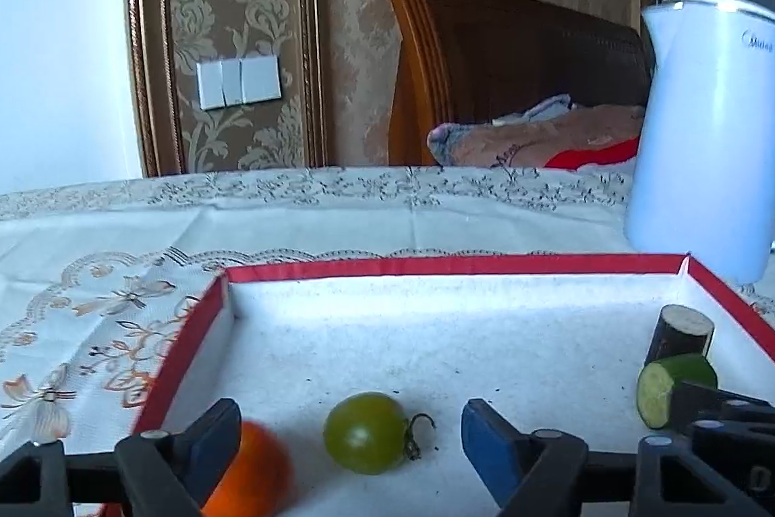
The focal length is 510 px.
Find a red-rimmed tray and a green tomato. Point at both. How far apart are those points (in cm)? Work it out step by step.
Red-rimmed tray: at (452, 265), depth ~ 30.6 cm
Green tomato: at (366, 432), depth ~ 19.0 cm
Offset in the image plane ~ 9.0 cm
Depth offset = 30.6 - 19.0 = 11.6 cm
Distance = sqrt(offset in the image plane**2 + depth offset**2) = sqrt(9.0**2 + 11.6**2) = 14.7 cm
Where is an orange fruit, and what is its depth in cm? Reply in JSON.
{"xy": [250, 476], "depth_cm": 16.9}
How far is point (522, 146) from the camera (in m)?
1.057
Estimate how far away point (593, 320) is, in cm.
29.3
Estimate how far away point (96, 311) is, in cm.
33.0
